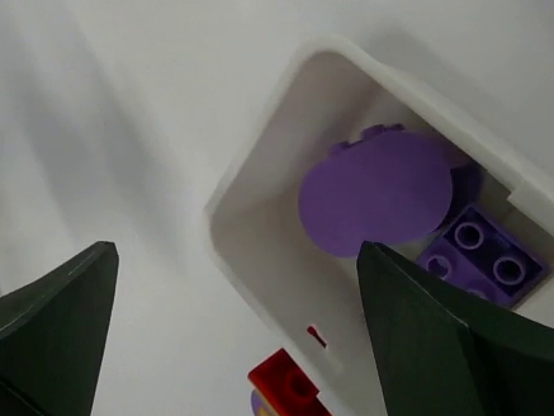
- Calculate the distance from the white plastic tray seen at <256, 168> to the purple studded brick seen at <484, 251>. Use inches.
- About 3 inches.
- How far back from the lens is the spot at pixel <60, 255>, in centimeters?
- About 38 centimeters.
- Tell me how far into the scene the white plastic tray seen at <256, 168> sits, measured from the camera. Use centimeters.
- About 19 centimeters.
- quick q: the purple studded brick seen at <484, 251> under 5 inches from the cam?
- No.
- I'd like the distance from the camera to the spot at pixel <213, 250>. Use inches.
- About 8 inches.
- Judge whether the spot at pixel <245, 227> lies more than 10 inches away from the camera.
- No.
